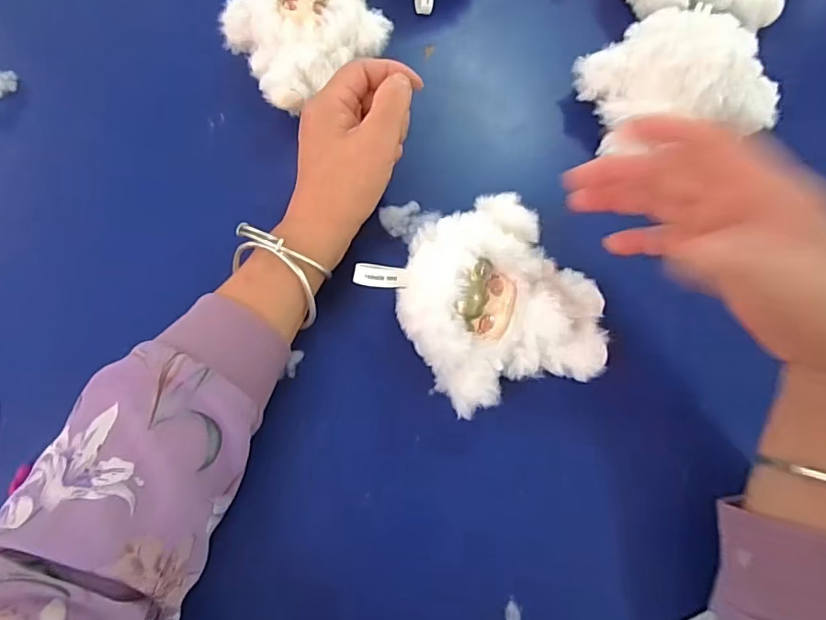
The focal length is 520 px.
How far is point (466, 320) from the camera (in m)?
0.28
